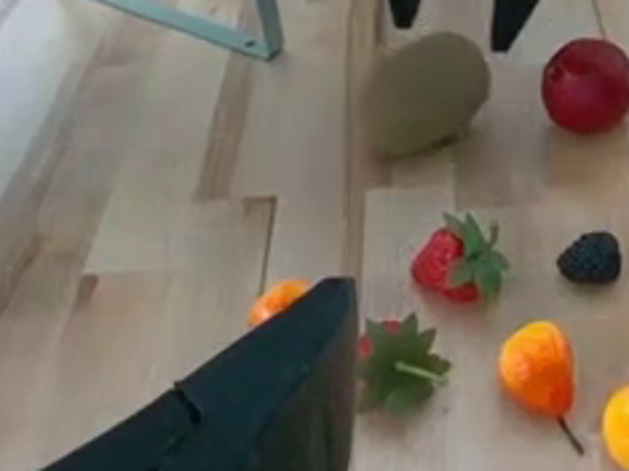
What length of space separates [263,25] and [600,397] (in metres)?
0.293

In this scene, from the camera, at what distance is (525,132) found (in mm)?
439

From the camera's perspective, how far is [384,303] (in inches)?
14.85

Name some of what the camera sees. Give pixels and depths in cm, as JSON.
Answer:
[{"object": "dark berry", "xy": [590, 255], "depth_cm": 35.4}, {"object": "small red apple", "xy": [590, 86], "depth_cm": 40.4}, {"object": "brown kiwi", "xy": [426, 92], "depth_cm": 44.3}]

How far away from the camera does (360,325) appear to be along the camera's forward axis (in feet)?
1.206

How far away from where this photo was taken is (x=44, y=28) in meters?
0.588

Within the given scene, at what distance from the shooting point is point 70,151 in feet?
1.608

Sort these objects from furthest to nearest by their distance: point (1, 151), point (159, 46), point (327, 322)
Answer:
point (159, 46) > point (1, 151) > point (327, 322)

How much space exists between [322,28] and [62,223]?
200mm

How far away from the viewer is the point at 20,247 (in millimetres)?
442

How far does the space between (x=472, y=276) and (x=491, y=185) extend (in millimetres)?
78

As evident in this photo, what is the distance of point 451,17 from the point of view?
526mm

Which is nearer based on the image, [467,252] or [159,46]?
[467,252]

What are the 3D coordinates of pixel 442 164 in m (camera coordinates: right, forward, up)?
(0.066, 0.434, 0.036)

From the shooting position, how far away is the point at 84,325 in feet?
1.310

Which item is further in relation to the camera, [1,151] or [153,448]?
[1,151]

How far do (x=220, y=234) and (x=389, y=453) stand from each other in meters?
0.147

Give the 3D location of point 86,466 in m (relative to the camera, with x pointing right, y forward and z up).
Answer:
(-0.016, 0.065, -0.016)
